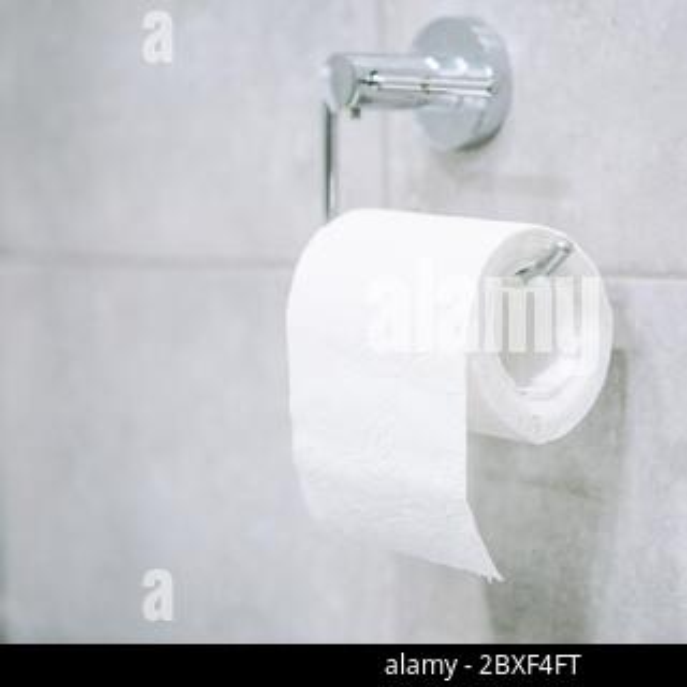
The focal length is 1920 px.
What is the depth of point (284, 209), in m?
0.911
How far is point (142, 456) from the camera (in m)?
1.016
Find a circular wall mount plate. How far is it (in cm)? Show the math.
Pixel: (466, 61)
Opposite edges: (462, 18), (469, 147)
Size in the image = sqrt((469 - 462)^2 + (147 - 18)^2) = 129 px
Actual size ≈ 5.4 cm
Depth = focal length * actual size / size in the image = 1920 * 5.4 / 129 = 80.4 cm
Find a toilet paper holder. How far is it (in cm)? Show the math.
Pixel: (436, 97)
Opposite edges: (333, 54), (572, 245)
Size in the image = sqrt((572 - 333)^2 + (245 - 54)^2) = 306 px
Actual size ≈ 12.6 cm
Depth = focal length * actual size / size in the image = 1920 * 12.6 / 306 = 79.1 cm
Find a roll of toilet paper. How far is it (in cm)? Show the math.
Pixel: (430, 370)
Opposite edges: (335, 529), (520, 224)
Size in the image = sqrt((520 - 335)^2 + (529 - 224)^2) = 357 px
Actual size ≈ 13.3 cm
Depth = focal length * actual size / size in the image = 1920 * 13.3 / 357 = 71.5 cm
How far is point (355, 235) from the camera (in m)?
0.740
